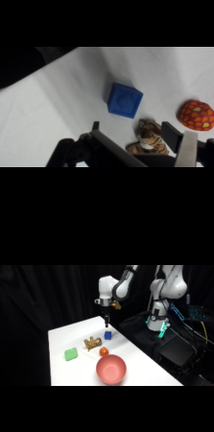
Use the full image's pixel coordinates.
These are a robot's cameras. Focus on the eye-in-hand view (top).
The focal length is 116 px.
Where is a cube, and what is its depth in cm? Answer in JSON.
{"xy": [124, 99], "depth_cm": 22.9}
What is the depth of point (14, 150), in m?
0.309
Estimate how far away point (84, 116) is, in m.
0.289
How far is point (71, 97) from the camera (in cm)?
27.3
